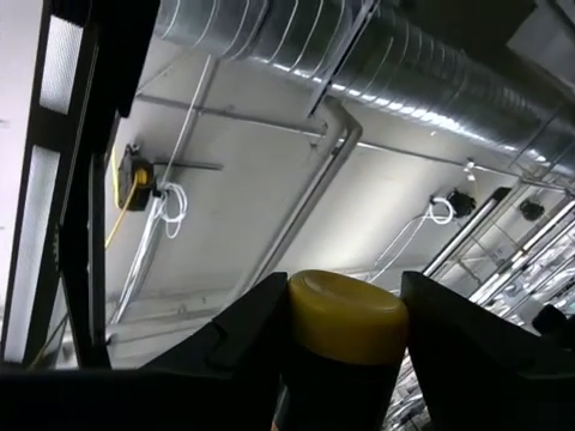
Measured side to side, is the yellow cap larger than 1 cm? Yes.
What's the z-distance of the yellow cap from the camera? 8.8 cm.
